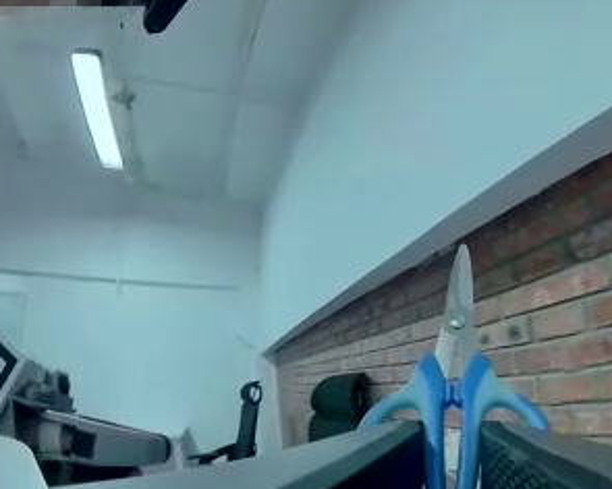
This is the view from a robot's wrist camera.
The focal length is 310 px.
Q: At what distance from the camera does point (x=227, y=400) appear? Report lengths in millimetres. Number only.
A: 3160
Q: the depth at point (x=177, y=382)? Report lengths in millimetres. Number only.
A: 3127
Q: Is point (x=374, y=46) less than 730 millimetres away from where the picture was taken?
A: No
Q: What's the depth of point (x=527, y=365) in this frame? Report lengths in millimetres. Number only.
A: 438
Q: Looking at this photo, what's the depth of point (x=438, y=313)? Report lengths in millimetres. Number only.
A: 727
